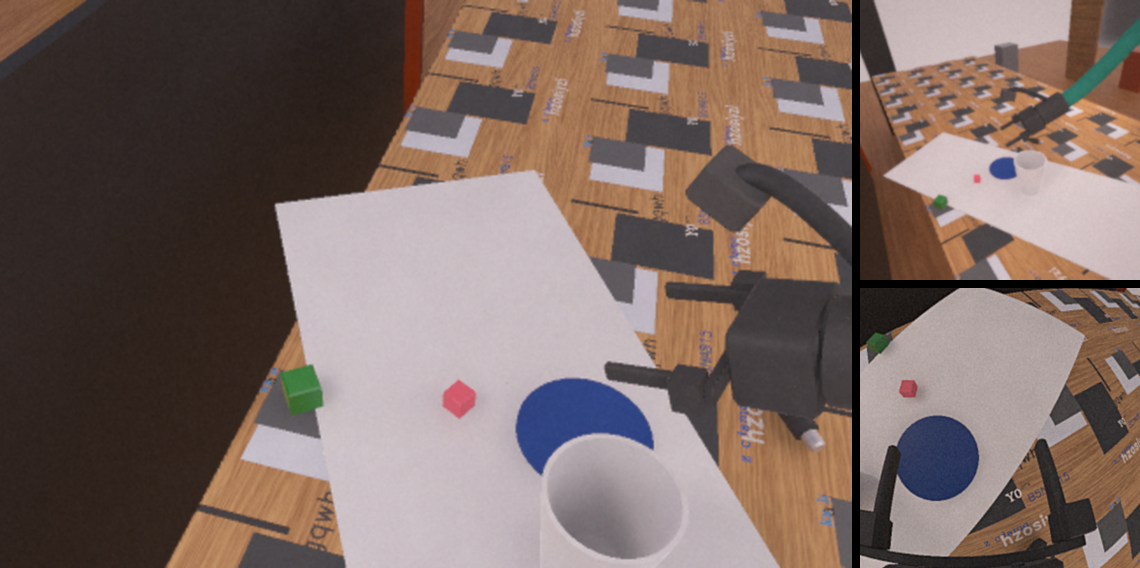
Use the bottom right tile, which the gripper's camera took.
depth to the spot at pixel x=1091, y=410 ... 0.228 meters
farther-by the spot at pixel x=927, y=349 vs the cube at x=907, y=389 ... 0.039 meters
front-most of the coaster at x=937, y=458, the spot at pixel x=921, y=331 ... the coaster at x=937, y=458
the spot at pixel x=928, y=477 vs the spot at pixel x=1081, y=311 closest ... the spot at pixel x=928, y=477
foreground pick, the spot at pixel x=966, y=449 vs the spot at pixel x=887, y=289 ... the spot at pixel x=966, y=449
